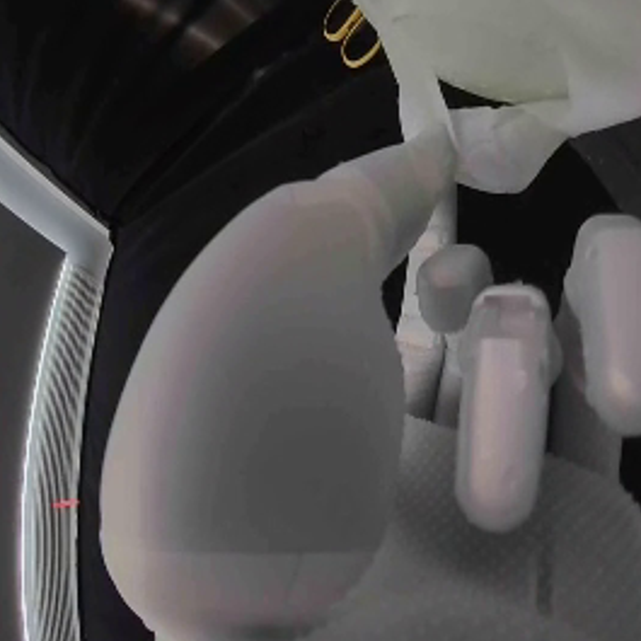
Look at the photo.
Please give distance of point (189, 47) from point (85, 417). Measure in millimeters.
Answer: 1152
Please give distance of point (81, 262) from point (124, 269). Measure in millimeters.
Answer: 213
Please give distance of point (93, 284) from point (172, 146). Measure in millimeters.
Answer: 584
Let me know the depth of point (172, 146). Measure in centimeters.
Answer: 114.7
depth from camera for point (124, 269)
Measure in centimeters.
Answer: 120.8
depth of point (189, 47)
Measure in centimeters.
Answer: 91.0
